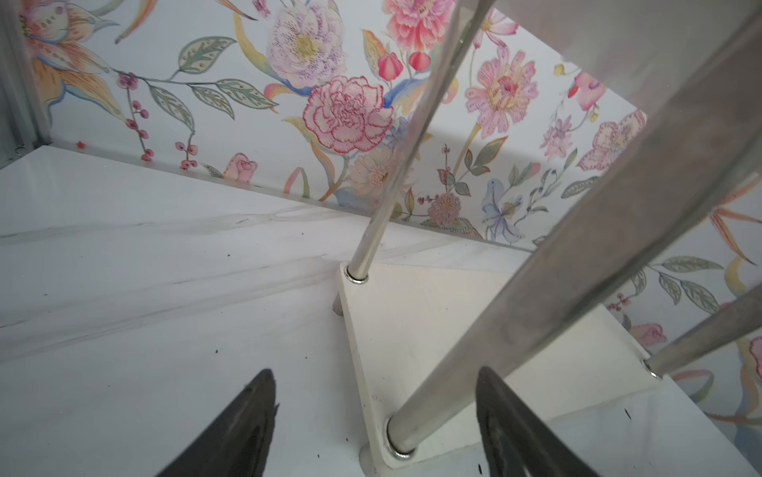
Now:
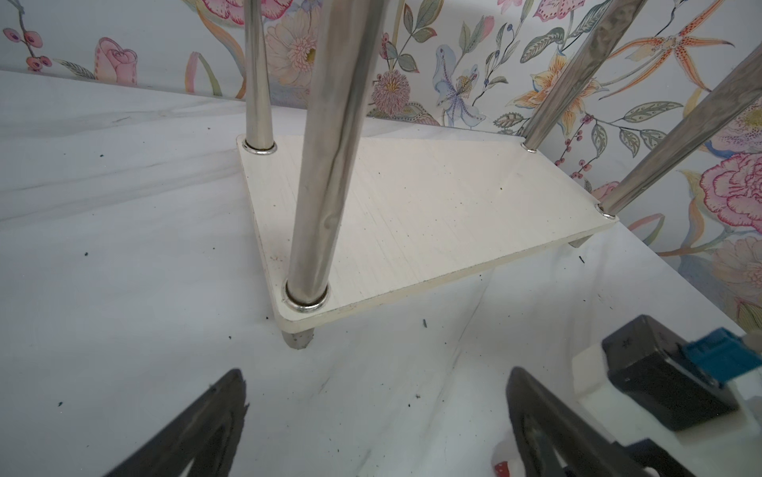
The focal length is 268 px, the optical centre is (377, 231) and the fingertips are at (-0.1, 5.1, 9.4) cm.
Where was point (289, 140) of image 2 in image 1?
[376, 269]
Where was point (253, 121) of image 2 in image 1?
[359, 259]
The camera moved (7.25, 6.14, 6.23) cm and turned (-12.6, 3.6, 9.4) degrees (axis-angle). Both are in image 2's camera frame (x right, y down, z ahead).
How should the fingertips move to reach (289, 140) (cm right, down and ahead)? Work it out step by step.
Match in image 1: (376, 269)
Lens distortion: small
Without the rotation = (376, 269) rotated by (12.6, -3.6, -9.4) degrees = (361, 211)
Shift in x = 361 - 289 = 72 px
Pixels from centre = 361 - 377 = -16 px
Depth = (focal length * move right - pixels from centre * move ahead) / shift = (268 * 7.25 - (-16) * 6.23) / 72 = (1943 - (-99.68)) / 72 = 2042.68 / 72 = 28.4 cm
Right of the camera ~ -9.2 cm
Down from the camera ~ -9.0 cm
From the fingertips = (right, down, depth) - fingertips = (-9.2, -9.0, 28.4) - (-0.1, 5.1, 9.4) = (-9.1, -14.1, 19.0) cm
Between the fingers? no
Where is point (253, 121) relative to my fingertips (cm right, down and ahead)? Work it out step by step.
Match in image 1: (359, 259)
Lens distortion: small
Without the rotation = (359, 259) rotated by (12.6, -3.6, -9.4) degrees = (342, 204)
Shift in x = 342 - 253 = 89 px
Pixels from centre = 342 - 377 = -35 px
Depth = (focal length * move right - pixels from centre * move ahead) / shift = (268 * 7.25 - (-35) * 6.23) / 89 = (1943 - (-218.05)) / 89 = 2161.05 / 89 = 24.3 cm
Right of the camera ~ -11.2 cm
Down from the camera ~ -9.4 cm
From the fingertips = (right, down, depth) - fingertips = (-11.2, -9.4, 24.3) - (-0.1, 5.1, 9.4) = (-11.1, -14.5, 14.9) cm
Between the fingers? no
